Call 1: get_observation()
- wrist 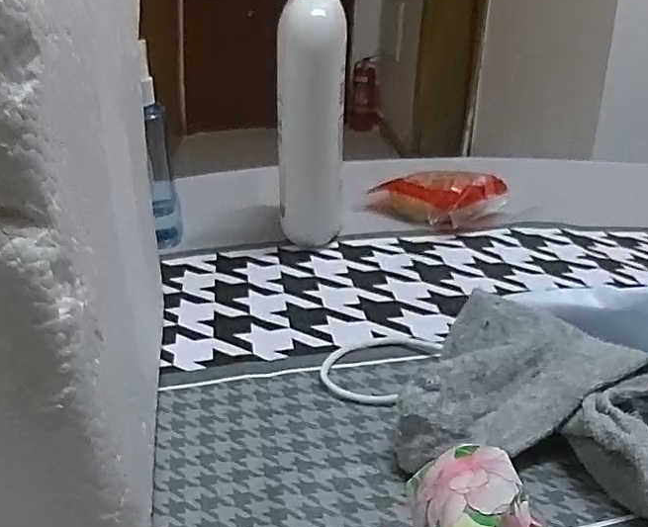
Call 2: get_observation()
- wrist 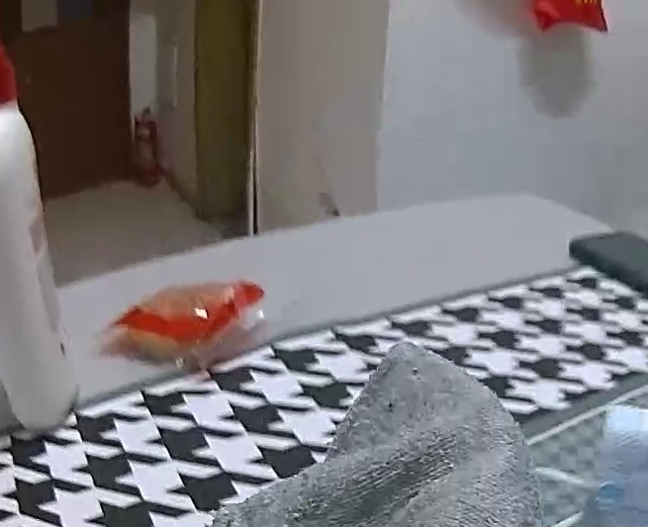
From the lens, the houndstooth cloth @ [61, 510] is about 22 cm away.
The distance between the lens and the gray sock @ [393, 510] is 12 cm.
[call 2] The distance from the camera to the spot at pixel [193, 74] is 270 cm.
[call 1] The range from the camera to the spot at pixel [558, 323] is 22 cm.
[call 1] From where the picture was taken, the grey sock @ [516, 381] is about 20 cm away.
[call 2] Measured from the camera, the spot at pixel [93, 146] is 352 cm away.
